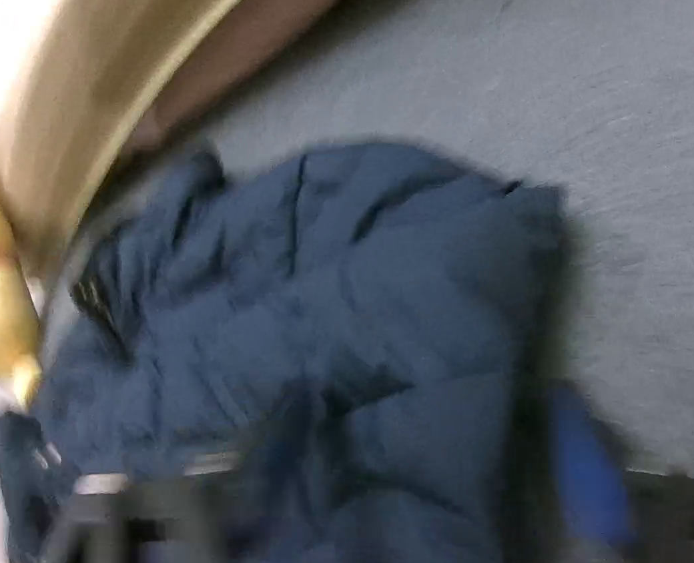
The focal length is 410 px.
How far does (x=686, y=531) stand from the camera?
45mm

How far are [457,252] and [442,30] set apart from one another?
0.649 ft

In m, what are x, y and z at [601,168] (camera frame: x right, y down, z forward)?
(0.096, -0.044, 0.130)

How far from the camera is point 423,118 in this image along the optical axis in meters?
0.201

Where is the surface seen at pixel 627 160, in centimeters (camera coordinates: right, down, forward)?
(10.6, -4.6, 12.5)

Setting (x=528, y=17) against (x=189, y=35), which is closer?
(x=528, y=17)

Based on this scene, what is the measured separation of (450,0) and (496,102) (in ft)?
0.481

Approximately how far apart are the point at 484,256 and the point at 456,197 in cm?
3.2

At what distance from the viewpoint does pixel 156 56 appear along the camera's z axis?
34.6cm

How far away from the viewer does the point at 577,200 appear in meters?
0.132

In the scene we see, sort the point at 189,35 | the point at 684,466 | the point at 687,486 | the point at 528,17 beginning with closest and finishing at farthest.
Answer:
the point at 687,486, the point at 684,466, the point at 528,17, the point at 189,35

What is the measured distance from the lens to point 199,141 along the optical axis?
379 mm

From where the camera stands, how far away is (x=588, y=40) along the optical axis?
15.9cm

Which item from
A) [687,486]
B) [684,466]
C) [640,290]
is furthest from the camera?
[640,290]

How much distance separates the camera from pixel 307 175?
7.51 inches

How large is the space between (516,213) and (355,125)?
13.9 centimetres

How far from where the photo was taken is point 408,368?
0.390 ft

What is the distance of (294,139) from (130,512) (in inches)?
9.64

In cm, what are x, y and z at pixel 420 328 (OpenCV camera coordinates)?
(2.2, 1.4, 12.0)

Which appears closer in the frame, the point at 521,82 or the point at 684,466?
the point at 684,466

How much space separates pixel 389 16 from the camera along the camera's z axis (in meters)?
0.289

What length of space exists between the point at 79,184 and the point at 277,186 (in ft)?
1.554

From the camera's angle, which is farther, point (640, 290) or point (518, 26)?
point (518, 26)
